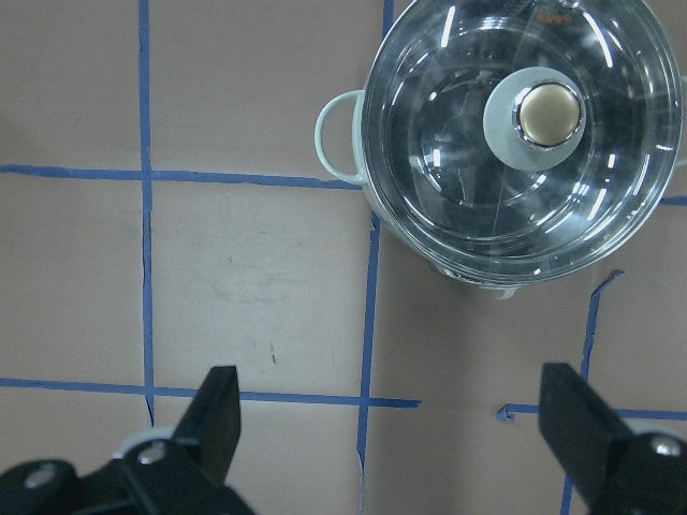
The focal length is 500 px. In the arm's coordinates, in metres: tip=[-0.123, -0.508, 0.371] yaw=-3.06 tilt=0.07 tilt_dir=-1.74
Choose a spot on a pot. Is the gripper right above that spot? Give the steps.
Pot: pixel (429, 231)
Where the gripper would land: (365, 244)
Offset right in the image ~ 0.050 m
Offset up in the image ~ 0.023 m
Image right, in the arm's axes = (cos(yaw), sin(yaw)) = (cos(-3.06), sin(-3.06)) = (-0.997, -0.082)
Image up, in the arm's axes = (-sin(yaw), cos(yaw)) = (0.082, -0.997)
Move = offset right * image right + offset up * image up = 0.050 * (-0.997, -0.082) + 0.023 * (0.082, -0.997) = (-0.048, -0.027) m
Target = tip + move = (-0.123, -0.508) + (-0.048, -0.027) = (-0.171, -0.535) m
Distance to move = sqrt((-0.048)**2 + (-0.027)**2) = 0.055 m
Lined up (within 0.02 m)? 0.055 >= 0.02, so no
